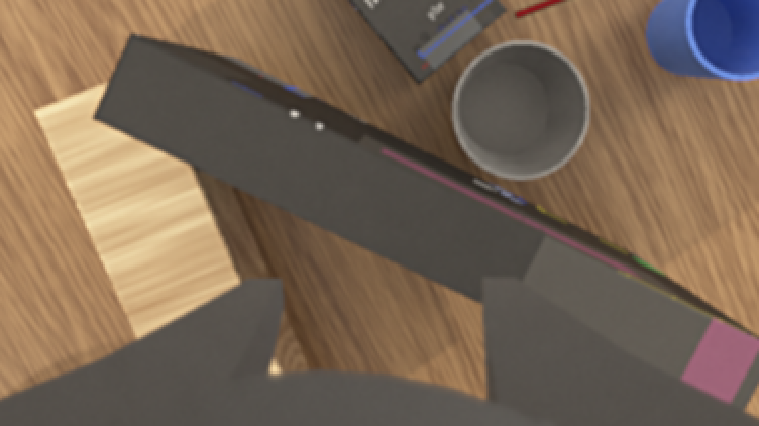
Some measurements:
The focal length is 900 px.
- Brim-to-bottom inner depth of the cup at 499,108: 0.050 m
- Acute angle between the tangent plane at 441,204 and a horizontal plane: 0°
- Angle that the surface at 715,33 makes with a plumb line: 90°
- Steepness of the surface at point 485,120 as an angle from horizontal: 0°
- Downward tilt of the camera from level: 82°
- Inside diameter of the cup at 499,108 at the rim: 0.044 m
